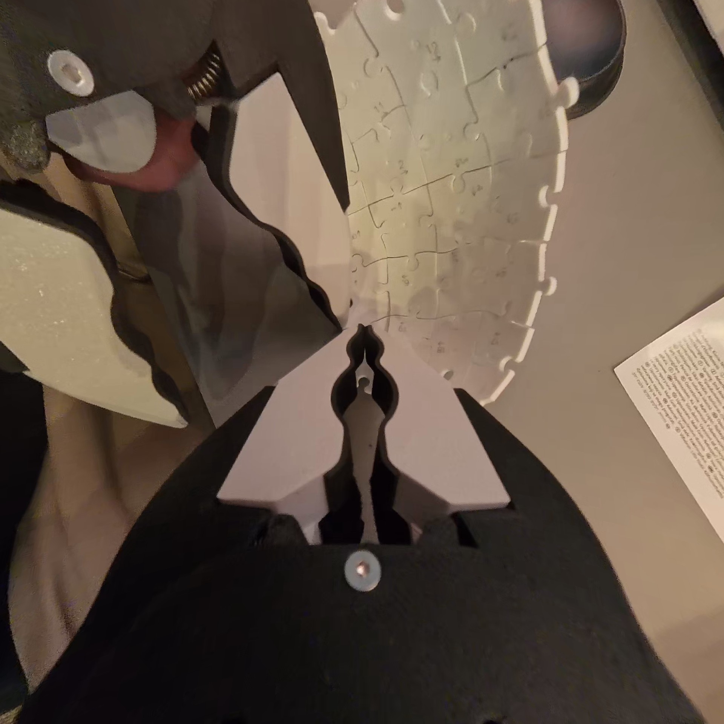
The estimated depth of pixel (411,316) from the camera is 14cm.
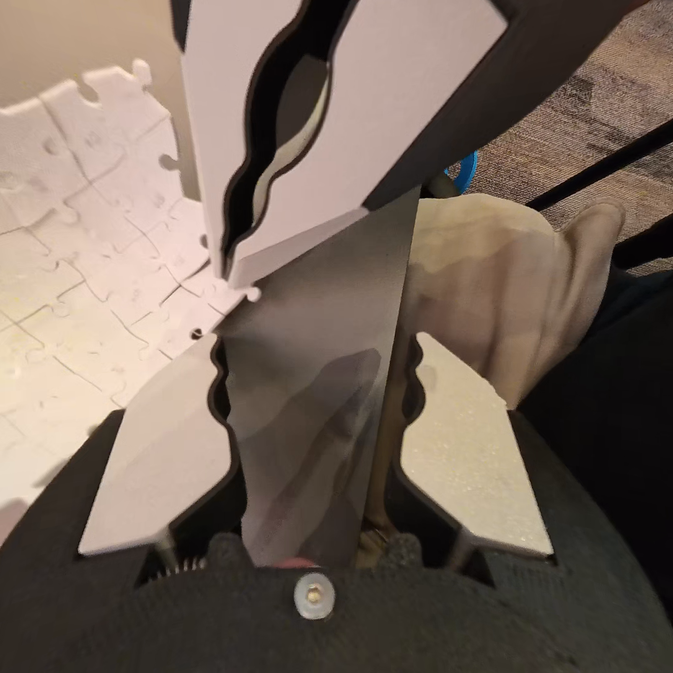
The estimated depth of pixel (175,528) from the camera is 6cm.
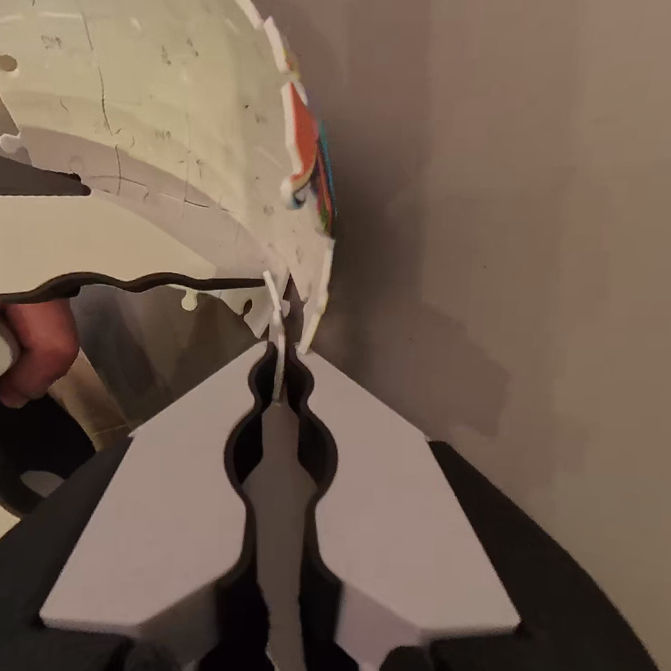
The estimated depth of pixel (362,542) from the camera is 7cm.
